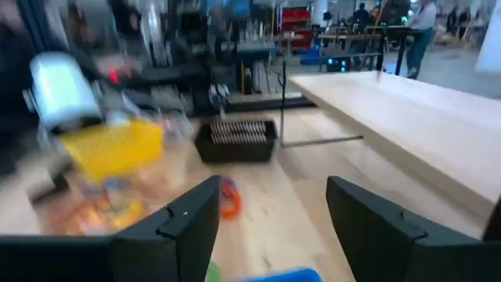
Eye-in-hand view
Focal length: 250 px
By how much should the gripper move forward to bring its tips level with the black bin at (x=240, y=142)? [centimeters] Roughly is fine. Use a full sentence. Along the gripper's pointing direction, the black bin at (x=240, y=142) lies ahead of the fingertips by 33 cm.
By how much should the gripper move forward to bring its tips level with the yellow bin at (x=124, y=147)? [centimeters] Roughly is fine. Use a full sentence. Along the gripper's pointing direction, the yellow bin at (x=124, y=147) lies ahead of the fingertips by 33 cm.
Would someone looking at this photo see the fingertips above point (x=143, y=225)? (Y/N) Y.
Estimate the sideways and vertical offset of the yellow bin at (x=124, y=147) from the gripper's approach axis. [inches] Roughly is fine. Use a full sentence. The alignment correction needed for the yellow bin at (x=124, y=147) in the end effector's frame is 9 in to the left and 4 in down.
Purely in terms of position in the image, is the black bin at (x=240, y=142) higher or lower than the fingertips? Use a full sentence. In the image, the black bin at (x=240, y=142) appears higher than the fingertips.
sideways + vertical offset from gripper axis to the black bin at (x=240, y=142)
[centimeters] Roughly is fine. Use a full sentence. The alignment correction needed for the black bin at (x=240, y=142) in the end effector's frame is 3 cm to the left and 10 cm down.
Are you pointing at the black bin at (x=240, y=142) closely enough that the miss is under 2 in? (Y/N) N
